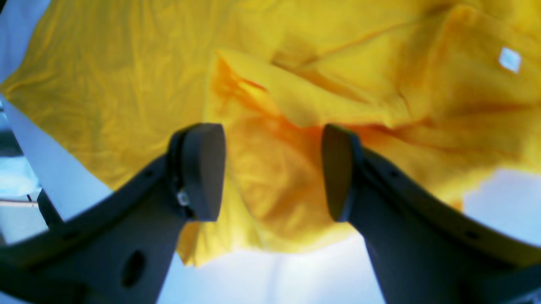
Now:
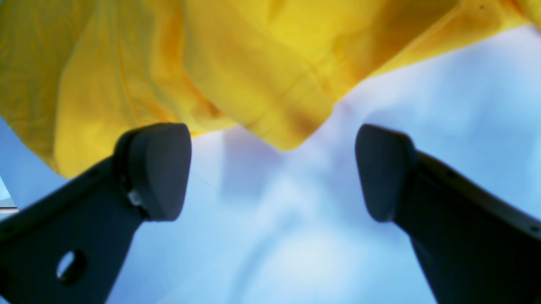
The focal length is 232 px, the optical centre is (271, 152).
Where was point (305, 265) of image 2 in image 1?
[302, 282]
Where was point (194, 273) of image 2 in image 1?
[211, 281]
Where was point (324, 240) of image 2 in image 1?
[319, 263]
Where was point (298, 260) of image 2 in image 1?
[297, 277]
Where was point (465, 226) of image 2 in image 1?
on the gripper
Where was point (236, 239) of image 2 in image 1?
[249, 256]
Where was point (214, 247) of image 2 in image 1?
[230, 261]
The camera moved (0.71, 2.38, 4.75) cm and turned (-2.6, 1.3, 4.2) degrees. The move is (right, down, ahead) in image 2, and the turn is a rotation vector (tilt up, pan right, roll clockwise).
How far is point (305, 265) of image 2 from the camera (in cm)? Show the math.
In image 1: (302, 282)
Lens distortion: small
With the camera's turn undone = (302, 282) rotated by (2.6, -1.3, -4.2) degrees = (305, 266)
Parallax in y = 266 - 265 = 1 px, too small to triangulate
Depth by eye ≈ 15.5 cm
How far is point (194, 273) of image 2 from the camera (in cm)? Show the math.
In image 1: (211, 281)
Lens distortion: small
With the camera's turn undone = (211, 281) rotated by (2.6, -1.3, -4.2) degrees = (216, 272)
Parallax in x = 216 - 194 = 22 px
Pixels from centre = 216 - 271 = -55 px
Depth = (focal length * move right - pixels from centre * move ahead) / parallax = (232 * 0.71 - (-55) * 4.75) / 22 = (164.72 - (-261.25)) / 22 = 425.97 / 22 = 19.4 cm
